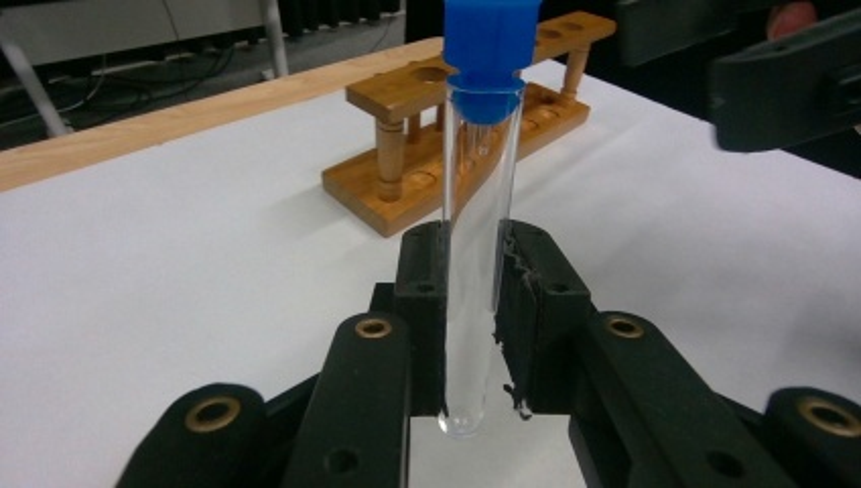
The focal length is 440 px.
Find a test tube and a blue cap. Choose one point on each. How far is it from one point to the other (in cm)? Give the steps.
Test tube: at (480, 157), depth ~ 6.9 cm
Blue cap: at (492, 25), depth ~ 5.8 cm
Difference in the image plane ~ 1.5 cm
Depth difference = 6.9 - 5.8 = 1.1 cm
Straight-line distance = sqrt(difference in the image plane**2 + depth difference**2) = sqrt(1.5**2 + 1.1**2) = 1.9 cm
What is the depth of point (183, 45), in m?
1.864
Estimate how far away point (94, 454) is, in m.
0.172
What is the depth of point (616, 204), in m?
0.312
